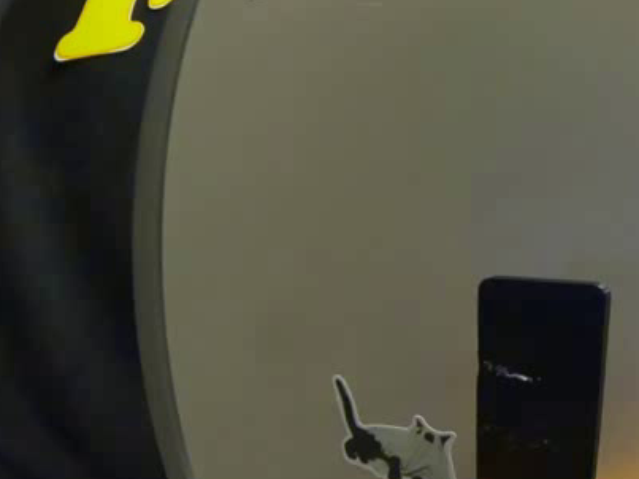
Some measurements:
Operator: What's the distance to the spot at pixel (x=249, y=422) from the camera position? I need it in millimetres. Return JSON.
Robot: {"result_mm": 175}
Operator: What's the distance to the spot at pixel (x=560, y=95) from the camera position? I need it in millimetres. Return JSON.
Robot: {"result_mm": 126}
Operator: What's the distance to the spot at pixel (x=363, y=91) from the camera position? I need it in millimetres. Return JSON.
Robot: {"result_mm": 154}
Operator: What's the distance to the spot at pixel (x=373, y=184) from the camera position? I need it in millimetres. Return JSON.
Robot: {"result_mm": 150}
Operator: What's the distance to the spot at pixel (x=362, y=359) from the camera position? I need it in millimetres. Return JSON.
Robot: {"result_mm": 151}
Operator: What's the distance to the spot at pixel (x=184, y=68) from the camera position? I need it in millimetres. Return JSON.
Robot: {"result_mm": 201}
